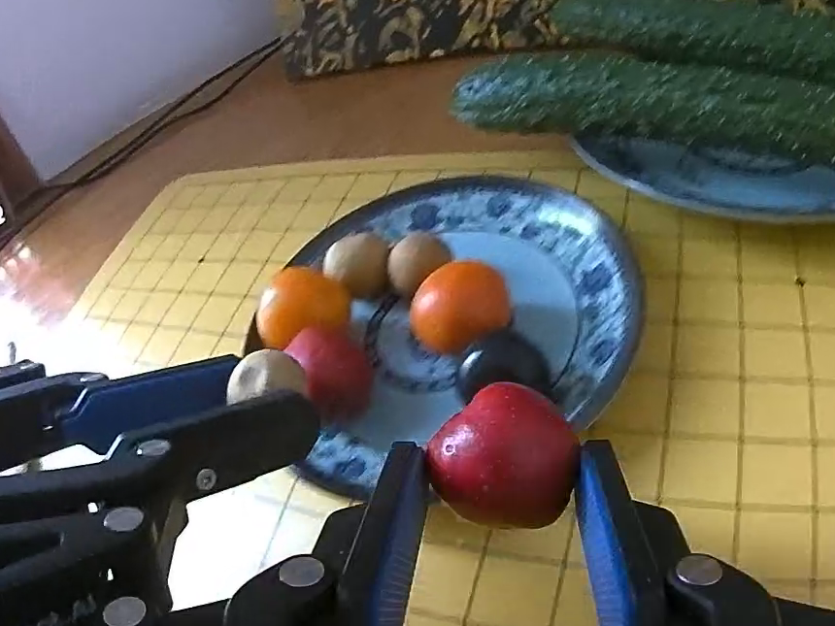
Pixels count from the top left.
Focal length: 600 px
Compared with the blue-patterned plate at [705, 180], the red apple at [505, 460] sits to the left in the photo.
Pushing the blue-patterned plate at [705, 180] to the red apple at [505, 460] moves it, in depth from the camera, closer
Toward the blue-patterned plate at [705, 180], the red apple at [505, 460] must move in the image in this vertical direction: up.
